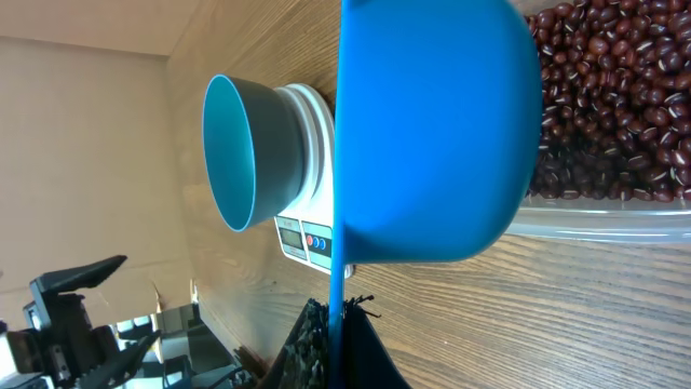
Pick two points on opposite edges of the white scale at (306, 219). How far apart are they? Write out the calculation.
Physical size ≈ 21.7 cm
Edge pixels: (303, 262), (305, 84)
Size in the image = √((305 − 303)² + (262 − 84)²) = 178 px
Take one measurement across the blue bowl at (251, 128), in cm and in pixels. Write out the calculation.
Physical size ≈ 13.8 cm
Edge pixels: (241, 80), (265, 220)
Size in the image = √((265 − 241)² + (220 − 80)²) = 142 px
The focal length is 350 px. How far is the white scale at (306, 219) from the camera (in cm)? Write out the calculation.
Distance from the camera = focal length × physical size ÷ size in the image = 350 × 21.7 ÷ 178 = 42.7 cm
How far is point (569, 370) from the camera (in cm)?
21.3
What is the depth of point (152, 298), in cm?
107.6
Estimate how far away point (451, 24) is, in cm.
8.5
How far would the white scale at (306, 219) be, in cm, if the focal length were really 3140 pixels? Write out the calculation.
Distance from the camera = focal length × physical size ÷ size in the image = 3140 × 21.7 ÷ 178 = 382.8 cm
